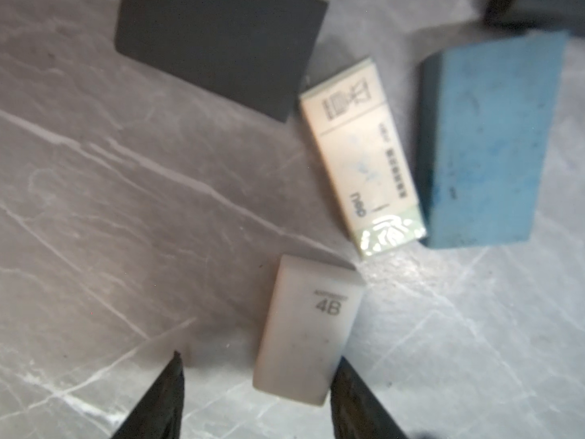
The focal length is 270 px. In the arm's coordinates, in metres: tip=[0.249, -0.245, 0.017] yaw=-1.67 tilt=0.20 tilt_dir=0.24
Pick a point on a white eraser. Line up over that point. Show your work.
White eraser: pixel (307, 332)
Going straight down, the gripper lands at: (259, 372)
Offset right in the image ≈ 0.015 m
Offset up in the image ≈ 0.022 m
Image right, in the arm's axes = (cos(yaw), sin(yaw)) = (cos(-1.67), sin(-1.67)) = (-0.099, -0.995)
Image up, in the arm's axes = (-sin(yaw), cos(yaw)) = (0.995, -0.099)
Move = offset right × image right + offset up × image up = 0.015 × (-0.099, -0.995) + 0.022 × (0.995, -0.099) = (0.020, -0.017) m
Target = tip + move = (0.249, -0.245) + (0.020, -0.017) = (0.269, -0.262) m
Distance to move = √(0.020² + (-0.017)²) = 0.026 m
Lined up already (within 0.02 m)? 0.026 ≥ 0.02, so no
